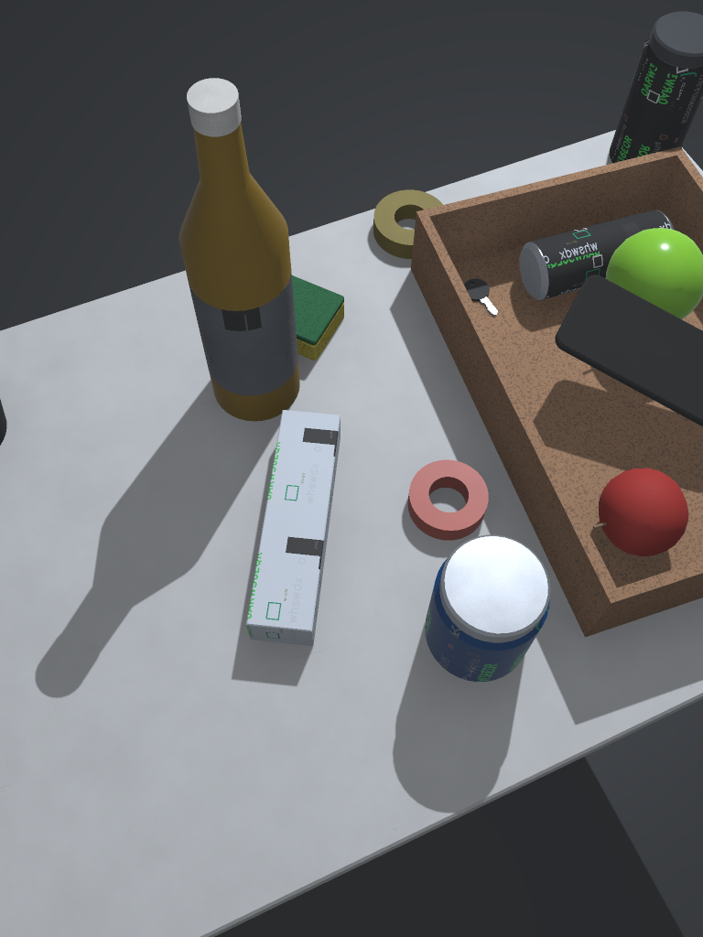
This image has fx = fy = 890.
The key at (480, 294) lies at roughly 0.827 m from the camera.
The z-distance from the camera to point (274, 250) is 0.606 m.
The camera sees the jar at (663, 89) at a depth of 0.809 m.
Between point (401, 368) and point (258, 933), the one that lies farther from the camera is point (258, 933).
